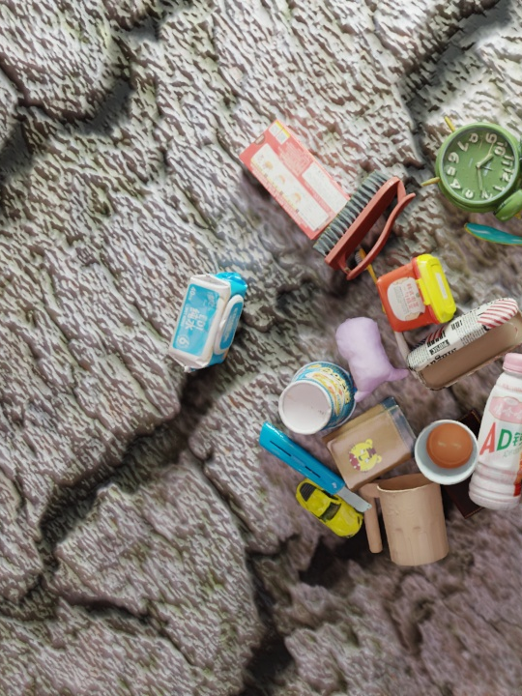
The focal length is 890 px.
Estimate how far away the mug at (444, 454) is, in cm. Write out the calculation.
Edges: (445, 419), (445, 485)
Physical size across the view ≈ 8.4 cm
Apparent size = 485 - 419 = 66 px
Depth = focal length * physical size / apparent size = 890 * 8.4 / 66 = 113.3 cm
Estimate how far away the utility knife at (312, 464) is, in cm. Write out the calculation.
Edges: (260, 430), (367, 510)
Physical size across the view ≈ 18.3 cm
Apparent size = sqrt((367 - 260)^2 + (510 - 430)^2) = 134 px
Depth = focal length * physical size / apparent size = 890 * 18.3 / 134 = 121.5 cm
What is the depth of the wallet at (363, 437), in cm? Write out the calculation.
Edges: (336, 465), (407, 422)
Physical size across the view ≈ 11.2 cm
Apparent size = sqrt((407 - 336)^2 + (465 - 422)^2) = 83 px
Depth = focal length * physical size / apparent size = 890 * 11.2 / 83 = 120.1 cm
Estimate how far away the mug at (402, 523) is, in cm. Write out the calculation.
Edges: (397, 476), (415, 566)
Physical size across the view ≈ 12.5 cm
Apparent size = sqrt((415 - 397)^2 + (566 - 476)^2) = 92 px
Depth = focal length * physical size / apparent size = 890 * 12.5 / 92 = 120.9 cm
